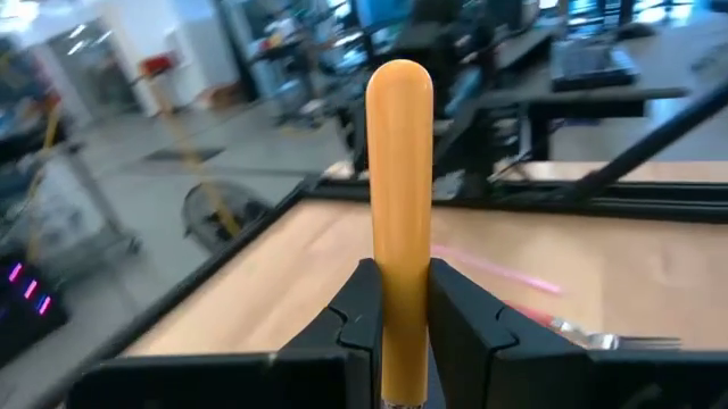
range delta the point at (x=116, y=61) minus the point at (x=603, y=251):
4.18 m
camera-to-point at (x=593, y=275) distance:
0.43 m
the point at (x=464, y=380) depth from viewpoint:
0.07 m
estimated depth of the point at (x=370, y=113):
0.09 m
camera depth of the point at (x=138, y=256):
2.70 m
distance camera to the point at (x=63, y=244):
3.05 m
